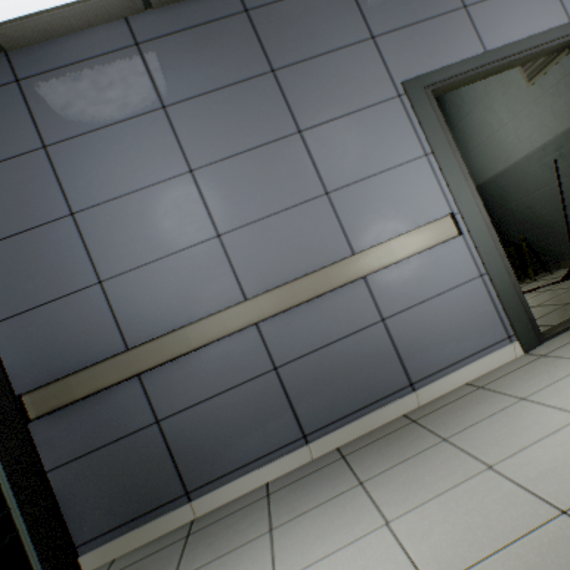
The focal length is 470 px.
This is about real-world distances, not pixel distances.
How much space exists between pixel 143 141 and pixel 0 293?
4.36ft

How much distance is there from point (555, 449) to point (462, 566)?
710 millimetres

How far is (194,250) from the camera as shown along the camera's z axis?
3.25m

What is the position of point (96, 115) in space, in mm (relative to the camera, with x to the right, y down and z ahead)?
(-1258, -1149, 3287)

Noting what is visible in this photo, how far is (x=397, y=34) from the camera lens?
3.47m

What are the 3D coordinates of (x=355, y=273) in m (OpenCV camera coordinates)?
(0.49, -0.08, 3.24)

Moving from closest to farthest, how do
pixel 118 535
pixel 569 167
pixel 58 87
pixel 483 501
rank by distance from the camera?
pixel 483 501, pixel 118 535, pixel 58 87, pixel 569 167

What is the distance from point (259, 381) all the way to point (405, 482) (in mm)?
1257

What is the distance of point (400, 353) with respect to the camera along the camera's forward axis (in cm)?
327

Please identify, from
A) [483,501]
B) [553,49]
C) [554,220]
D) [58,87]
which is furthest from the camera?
[554,220]

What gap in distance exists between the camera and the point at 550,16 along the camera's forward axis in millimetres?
3567

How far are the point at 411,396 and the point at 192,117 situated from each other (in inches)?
96.9

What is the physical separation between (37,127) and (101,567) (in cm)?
280

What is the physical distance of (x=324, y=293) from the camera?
3212 millimetres

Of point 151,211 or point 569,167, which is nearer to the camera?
point 151,211

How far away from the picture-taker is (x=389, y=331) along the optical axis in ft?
10.8

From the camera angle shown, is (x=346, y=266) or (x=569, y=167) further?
(x=569, y=167)

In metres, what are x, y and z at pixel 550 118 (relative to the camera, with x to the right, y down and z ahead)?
(3.17, -1.99, 5.32)

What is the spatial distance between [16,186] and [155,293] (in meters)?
1.12

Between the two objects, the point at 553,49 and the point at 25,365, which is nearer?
the point at 25,365

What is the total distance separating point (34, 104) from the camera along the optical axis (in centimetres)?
327

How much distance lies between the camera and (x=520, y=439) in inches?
82.5

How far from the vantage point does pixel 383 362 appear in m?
3.25
